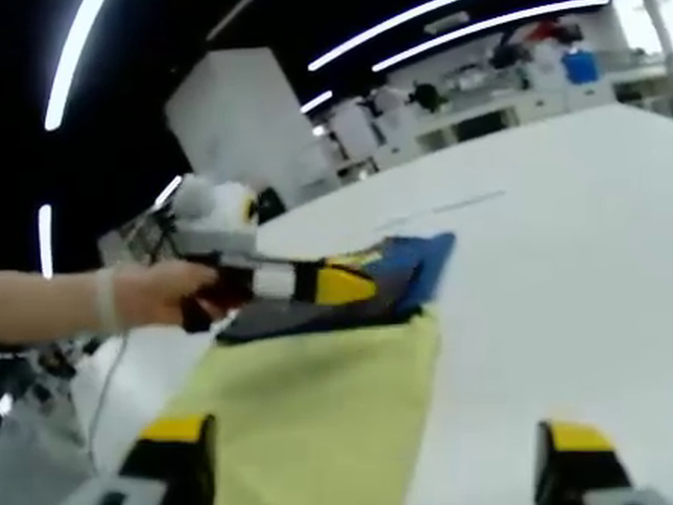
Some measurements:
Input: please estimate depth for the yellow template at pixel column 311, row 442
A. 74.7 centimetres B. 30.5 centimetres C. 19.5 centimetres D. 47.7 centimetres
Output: C
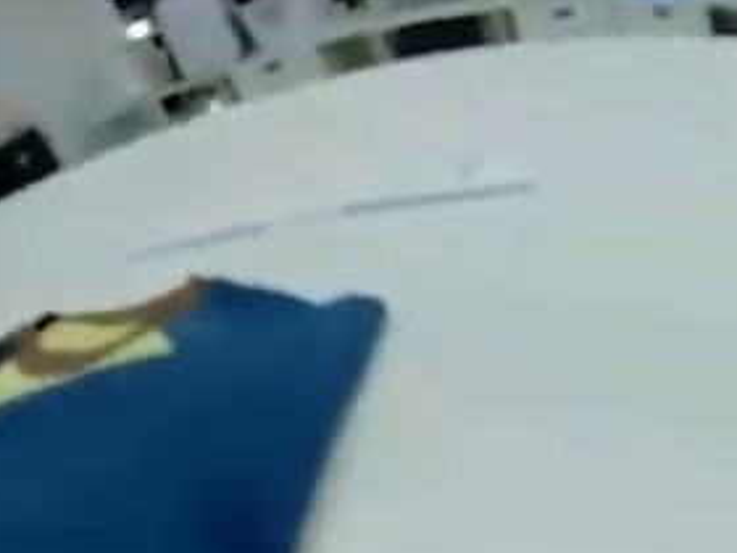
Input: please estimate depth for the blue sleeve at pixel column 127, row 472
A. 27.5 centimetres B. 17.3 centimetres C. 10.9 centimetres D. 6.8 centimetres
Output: B
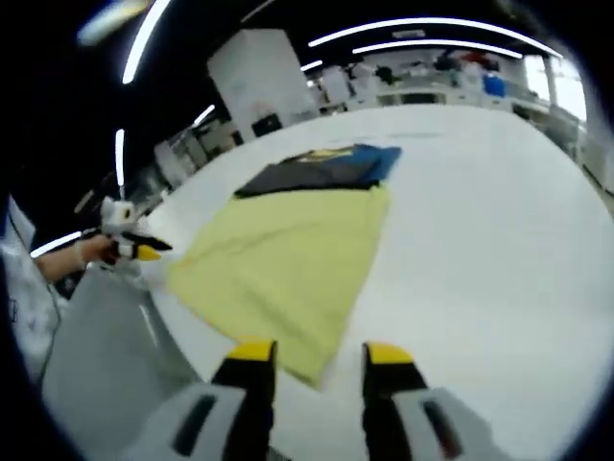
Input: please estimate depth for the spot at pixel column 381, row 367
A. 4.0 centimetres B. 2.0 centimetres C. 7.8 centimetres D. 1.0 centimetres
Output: C
